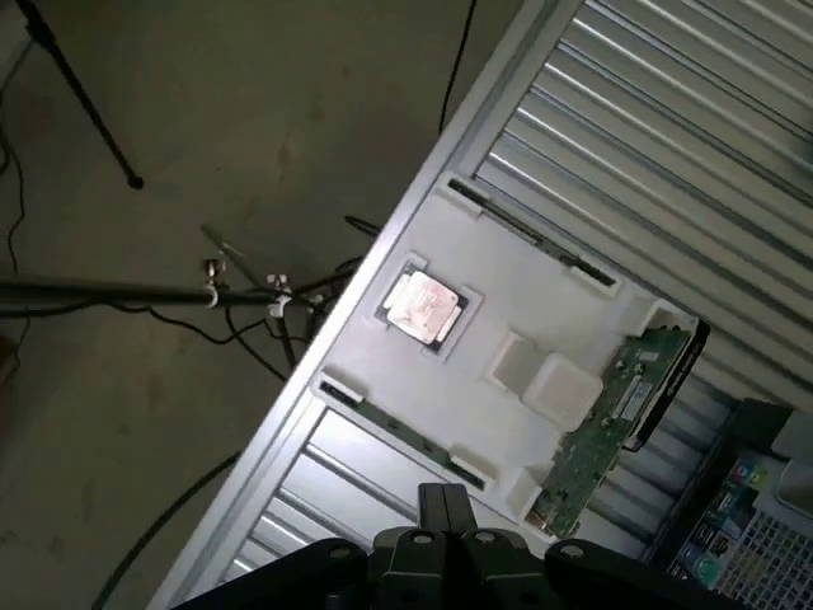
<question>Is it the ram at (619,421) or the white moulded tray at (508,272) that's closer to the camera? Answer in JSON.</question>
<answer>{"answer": "ram"}</answer>
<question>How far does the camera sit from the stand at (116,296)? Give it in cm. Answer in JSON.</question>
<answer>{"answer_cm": 36.5}</answer>
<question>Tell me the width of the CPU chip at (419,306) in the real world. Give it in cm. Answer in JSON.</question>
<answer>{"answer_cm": 5.2}</answer>
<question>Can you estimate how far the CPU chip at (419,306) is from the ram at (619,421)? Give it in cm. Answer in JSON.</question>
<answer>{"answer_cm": 15.0}</answer>
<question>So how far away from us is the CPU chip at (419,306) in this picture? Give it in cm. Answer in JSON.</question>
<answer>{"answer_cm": 35.7}</answer>
